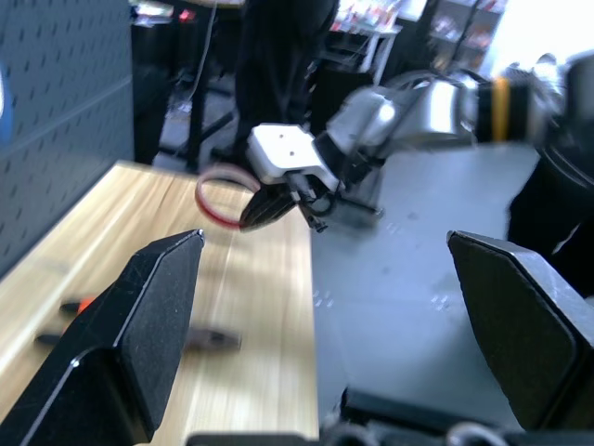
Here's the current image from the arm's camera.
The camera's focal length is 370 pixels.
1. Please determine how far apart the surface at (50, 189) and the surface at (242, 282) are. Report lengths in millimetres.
218 millimetres
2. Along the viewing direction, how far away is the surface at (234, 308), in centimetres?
33.9 centimetres
